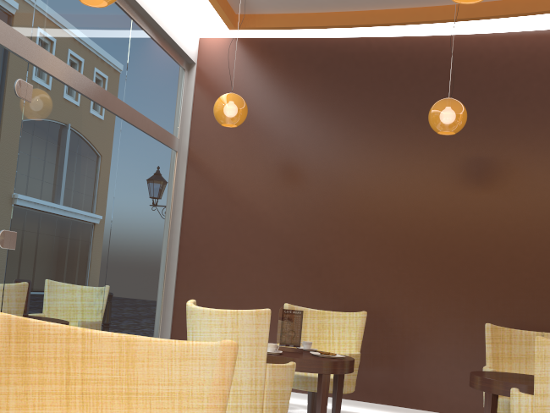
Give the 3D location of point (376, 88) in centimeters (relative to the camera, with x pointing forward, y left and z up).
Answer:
(782, -103, 120)

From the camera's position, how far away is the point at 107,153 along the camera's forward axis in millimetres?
6288

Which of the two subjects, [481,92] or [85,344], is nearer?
[85,344]

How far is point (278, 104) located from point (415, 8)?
5.41ft

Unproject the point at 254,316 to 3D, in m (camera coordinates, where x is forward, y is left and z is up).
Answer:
(4.57, 0.13, -0.67)

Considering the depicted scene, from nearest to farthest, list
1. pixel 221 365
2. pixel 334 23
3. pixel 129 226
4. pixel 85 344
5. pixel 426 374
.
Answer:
pixel 221 365 → pixel 85 344 → pixel 129 226 → pixel 426 374 → pixel 334 23

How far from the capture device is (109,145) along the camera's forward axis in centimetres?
631

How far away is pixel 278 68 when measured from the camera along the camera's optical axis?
8078 mm

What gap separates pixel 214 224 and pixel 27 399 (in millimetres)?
6004

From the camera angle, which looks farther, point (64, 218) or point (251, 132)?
point (251, 132)

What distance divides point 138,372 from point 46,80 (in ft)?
11.9

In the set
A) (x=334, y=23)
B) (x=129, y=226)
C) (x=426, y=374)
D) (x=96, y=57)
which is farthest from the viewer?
(x=334, y=23)

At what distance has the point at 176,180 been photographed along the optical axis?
807 centimetres

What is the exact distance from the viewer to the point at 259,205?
794cm

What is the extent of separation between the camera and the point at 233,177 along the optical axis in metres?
8.03

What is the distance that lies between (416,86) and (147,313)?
3539 millimetres

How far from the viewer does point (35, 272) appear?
17.0 ft

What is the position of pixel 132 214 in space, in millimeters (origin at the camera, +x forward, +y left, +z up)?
(6908, 1327, -74)

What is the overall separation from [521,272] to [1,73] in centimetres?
496

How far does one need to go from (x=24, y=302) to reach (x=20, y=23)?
6.16ft

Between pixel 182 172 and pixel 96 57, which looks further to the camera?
pixel 182 172

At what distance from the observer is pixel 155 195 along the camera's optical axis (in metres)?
7.48

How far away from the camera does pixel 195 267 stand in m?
7.99
